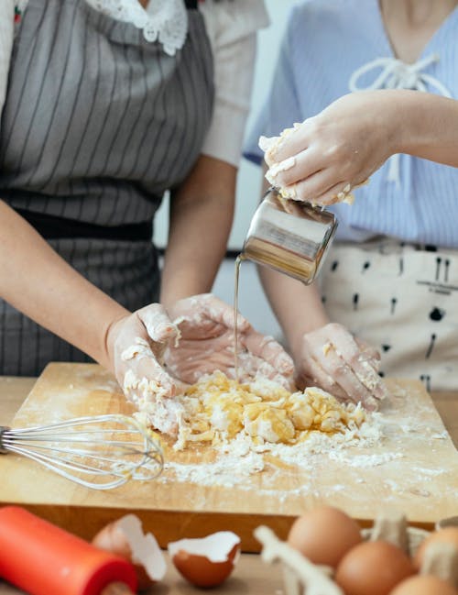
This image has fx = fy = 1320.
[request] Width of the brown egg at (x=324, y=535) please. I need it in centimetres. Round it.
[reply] 4 centimetres
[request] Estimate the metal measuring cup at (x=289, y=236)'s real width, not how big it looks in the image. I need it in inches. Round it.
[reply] 3 inches
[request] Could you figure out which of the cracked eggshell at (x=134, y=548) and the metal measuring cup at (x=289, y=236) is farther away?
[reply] the metal measuring cup
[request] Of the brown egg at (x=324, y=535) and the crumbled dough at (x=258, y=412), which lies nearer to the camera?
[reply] the brown egg
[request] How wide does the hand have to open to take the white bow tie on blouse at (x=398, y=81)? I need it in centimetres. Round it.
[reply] 12 centimetres
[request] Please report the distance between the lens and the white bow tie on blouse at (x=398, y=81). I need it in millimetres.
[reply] 1523 millimetres
